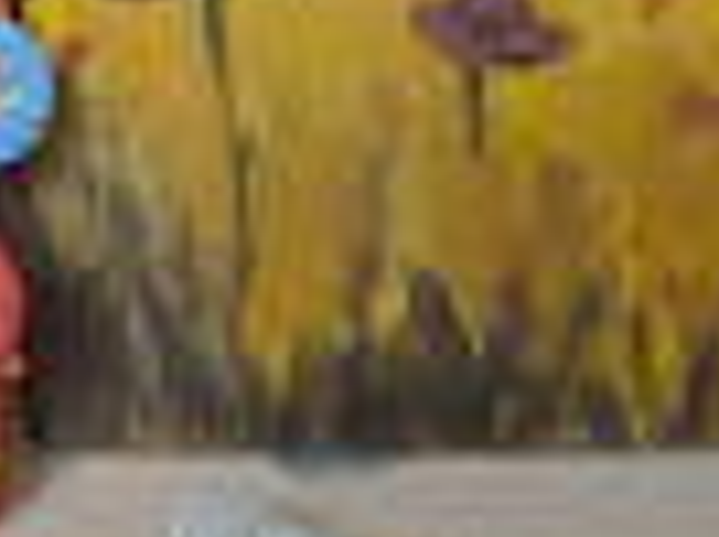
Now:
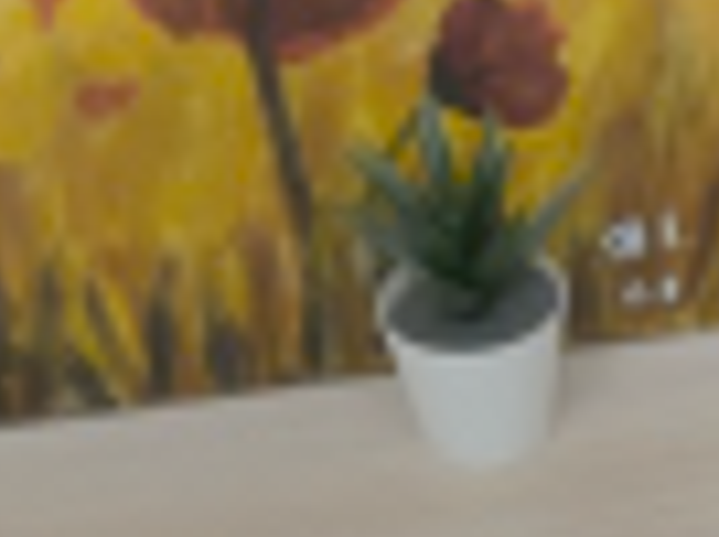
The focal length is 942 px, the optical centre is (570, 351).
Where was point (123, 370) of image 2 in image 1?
[650, 406]
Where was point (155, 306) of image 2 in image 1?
[709, 340]
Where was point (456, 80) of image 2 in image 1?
out of view
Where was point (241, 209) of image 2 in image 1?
out of view
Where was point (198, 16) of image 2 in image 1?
out of view
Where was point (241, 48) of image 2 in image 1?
out of view
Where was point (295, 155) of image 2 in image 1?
out of view
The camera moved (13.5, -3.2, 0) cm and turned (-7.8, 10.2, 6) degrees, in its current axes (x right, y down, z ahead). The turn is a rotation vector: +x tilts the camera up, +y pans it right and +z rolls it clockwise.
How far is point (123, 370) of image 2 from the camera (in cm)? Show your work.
Match in image 1: (650, 406)
Lens distortion: too large to triangulate
Estimated depth ≈ 32.4 cm
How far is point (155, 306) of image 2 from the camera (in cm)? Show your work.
Match in image 1: (709, 340)
Lens distortion: too large to triangulate
Estimated depth ≈ 31.3 cm
